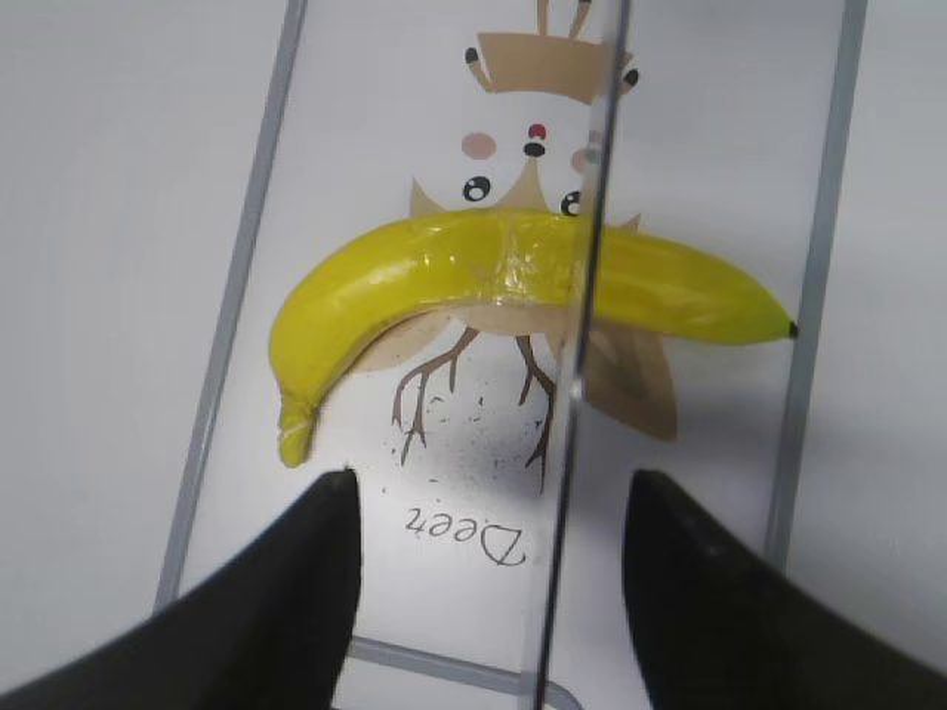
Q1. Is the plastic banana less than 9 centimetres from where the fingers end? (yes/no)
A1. no

